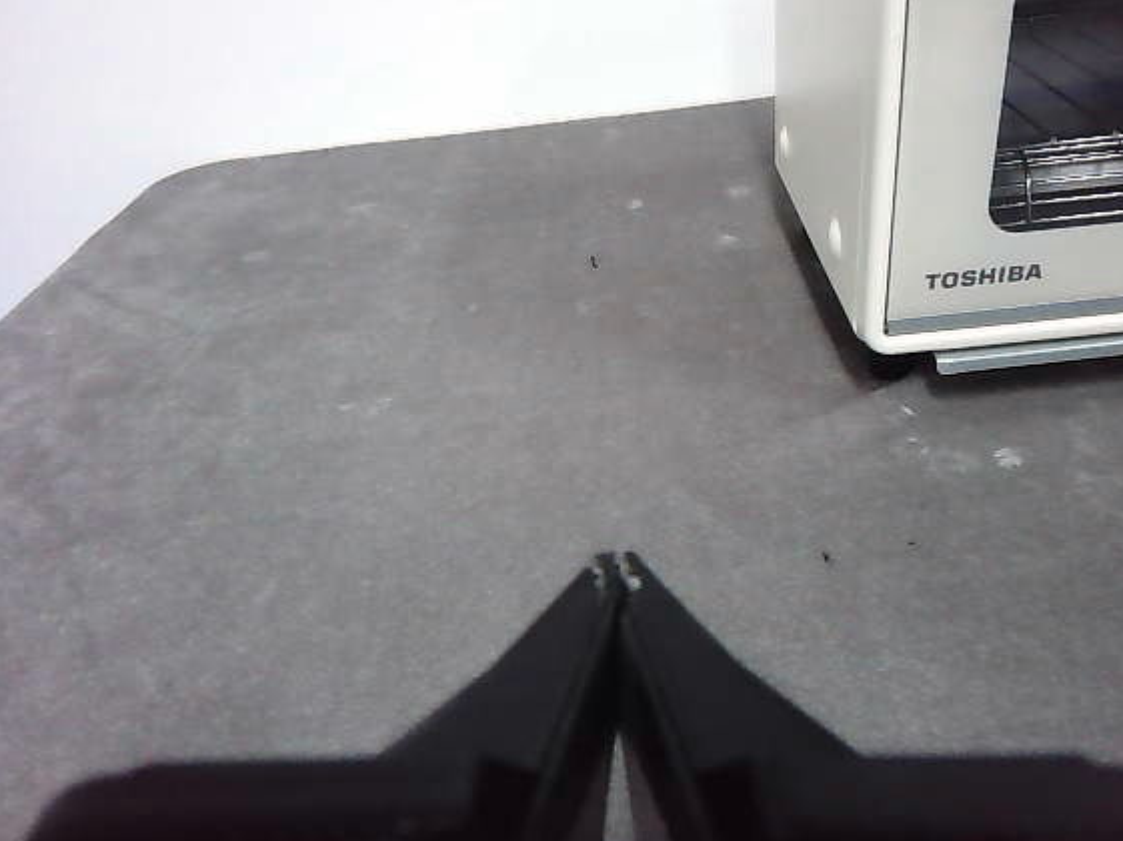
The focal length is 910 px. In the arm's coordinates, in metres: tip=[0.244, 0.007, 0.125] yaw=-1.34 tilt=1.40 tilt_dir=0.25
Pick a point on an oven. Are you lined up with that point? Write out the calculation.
Oven: at (1007, 103)
Spot straight below the gripper: below the picture
Gap right in the picture: about 0.128 m
Gap up in the picture: about 0.212 m
Picture right, in the arm's axes = (cos(yaw), sin(yaw)) = (cos(-1.34), sin(-1.34)) = (0.229, -0.973)
Picture up, in the arm's axes = (-sin(yaw), cos(yaw)) = (0.973, 0.229)
Move = gap right * picture right + gap up * picture up = 0.128 * (0.229, -0.973) + 0.212 * (0.973, 0.229) = (0.236, -0.076) m
Goal = tip + move = (0.244, 0.007) + (0.236, -0.076) = (0.480, -0.069) m
Length of the move = sqrt(0.236^2 + (-0.076)^2) = 0.248 m
Lined up (within 0.02 m)? 0.248 >= 0.02, so no
